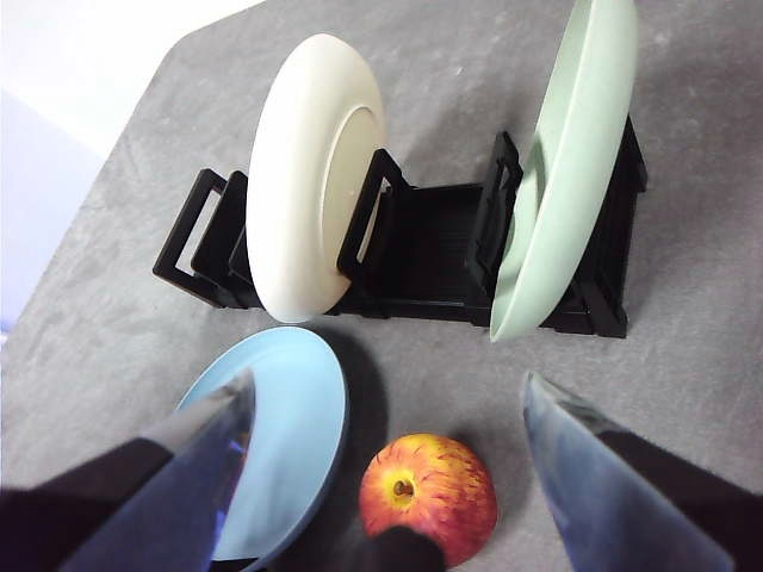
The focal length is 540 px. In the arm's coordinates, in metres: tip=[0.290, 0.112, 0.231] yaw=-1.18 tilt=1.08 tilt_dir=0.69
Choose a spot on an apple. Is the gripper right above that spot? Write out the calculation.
Apple: at (429, 495)
Where the gripper would land: (584, 545)
Error right in the image: about -0.061 m
Error up in the image: about 0.018 m
Image right, in the arm's axes = (cos(yaw), sin(yaw)) = (cos(-1.18), sin(-1.18)) = (0.381, -0.925)
Image up, in the arm's axes = (-sin(yaw), cos(yaw)) = (0.925, 0.381)
Move = error right * image right + error up * image up = -0.061 * (0.381, -0.925) + 0.018 * (0.925, 0.381) = (-0.007, 0.063) m
Target = tip + move = (0.290, 0.112) + (-0.007, 0.063) = (0.283, 0.175) m
Distance to move = sqrt((-0.007)^2 + 0.063^2) = 0.063 m
Lined up (within 0.02 m)? 0.063 >= 0.02, so no
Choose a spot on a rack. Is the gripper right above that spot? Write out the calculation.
Rack: at (417, 256)
Where the gripper would land: (584, 545)
Error right in the image: about -0.086 m
Error up in the image: about 0.219 m
Image right, in the arm's axes = (cos(yaw), sin(yaw)) = (cos(-1.18), sin(-1.18)) = (0.381, -0.925)
Image up, in the arm's axes = (-sin(yaw), cos(yaw)) = (0.925, 0.381)
Move = error right * image right + error up * image up = -0.086 * (0.381, -0.925) + 0.219 * (0.925, 0.381) = (0.170, 0.163) m
Target = tip + move = (0.290, 0.112) + (0.170, 0.163) = (0.460, 0.275) m
Distance to move = sqrt(0.170^2 + 0.163^2) = 0.236 m
Lined up (within 0.02 m)? 0.236 >= 0.02, so no
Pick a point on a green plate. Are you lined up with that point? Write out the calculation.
Green plate: at (562, 166)
Where the gripper would land: (584, 545)
Error right in the image: about 0.050 m, after correcting for the viewing angle (in raw pixels, the point is left of the landing spot)
Error up in the image: about 0.100 m
Image right, in the arm's axes = (cos(yaw), sin(yaw)) = (cos(-1.18), sin(-1.18)) = (0.381, -0.925)
Image up, in the arm's axes = (-sin(yaw), cos(yaw)) = (0.925, 0.381)
Move = error right * image right + error up * image up = 0.050 * (0.381, -0.925) + 0.100 * (0.925, 0.381) = (0.112, -0.008) m
Target = tip + move = (0.290, 0.112) + (0.112, -0.008) = (0.402, 0.104) m
Distance to move = sqrt(0.112^2 + (-0.008)^2) = 0.112 m
Lined up (within 0.02 m)? 0.112 >= 0.02, so no
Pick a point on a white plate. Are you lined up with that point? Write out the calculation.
White plate: at (312, 179)
Where the gripper would land: (584, 545)
Error right in the image: about -0.083 m
Error up in the image: about 0.173 m
Image right, in the arm's axes = (cos(yaw), sin(yaw)) = (cos(-1.18), sin(-1.18)) = (0.381, -0.925)
Image up, in the arm's axes = (-sin(yaw), cos(yaw)) = (0.925, 0.381)
Move = error right * image right + error up * image up = -0.083 * (0.381, -0.925) + 0.173 * (0.925, 0.381) = (0.128, 0.143) m
Target = tip + move = (0.290, 0.112) + (0.128, 0.143) = (0.418, 0.255) m
Distance to move = sqrt(0.128^2 + 0.143^2) = 0.192 m
Lined up (within 0.02 m)? 0.192 >= 0.02, so no
